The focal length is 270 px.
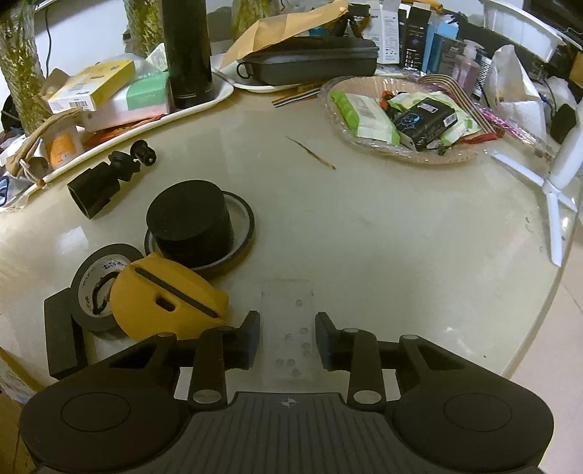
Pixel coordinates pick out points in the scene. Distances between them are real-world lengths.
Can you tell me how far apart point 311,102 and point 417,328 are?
0.34 metres

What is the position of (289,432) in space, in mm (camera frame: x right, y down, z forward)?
(0, 36, 46)

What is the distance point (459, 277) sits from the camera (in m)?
0.19

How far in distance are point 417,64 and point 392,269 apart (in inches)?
21.36

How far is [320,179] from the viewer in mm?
255

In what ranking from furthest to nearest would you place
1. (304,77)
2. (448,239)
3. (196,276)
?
1. (304,77)
2. (448,239)
3. (196,276)

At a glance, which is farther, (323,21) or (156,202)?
(323,21)

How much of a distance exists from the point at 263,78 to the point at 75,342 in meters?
0.40

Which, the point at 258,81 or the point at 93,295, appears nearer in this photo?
the point at 93,295

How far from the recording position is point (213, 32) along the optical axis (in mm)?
572

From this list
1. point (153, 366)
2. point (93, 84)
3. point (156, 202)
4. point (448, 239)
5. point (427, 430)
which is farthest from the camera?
point (93, 84)

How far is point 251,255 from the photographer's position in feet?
0.67

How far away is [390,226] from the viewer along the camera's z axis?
0.728 ft

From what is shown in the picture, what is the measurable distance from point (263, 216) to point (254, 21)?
48.0 cm

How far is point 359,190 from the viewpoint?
0.25 meters

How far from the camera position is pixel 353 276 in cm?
19.5

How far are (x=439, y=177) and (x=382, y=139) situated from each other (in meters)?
0.08

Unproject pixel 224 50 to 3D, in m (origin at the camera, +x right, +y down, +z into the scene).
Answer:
(-0.170, -0.542, 0.568)

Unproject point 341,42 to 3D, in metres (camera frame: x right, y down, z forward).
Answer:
(0.082, -0.327, 0.326)

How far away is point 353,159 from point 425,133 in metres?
0.09

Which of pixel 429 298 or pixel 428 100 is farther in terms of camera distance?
pixel 428 100

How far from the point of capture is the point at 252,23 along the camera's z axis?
0.41 m

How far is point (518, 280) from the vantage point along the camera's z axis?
19.0cm
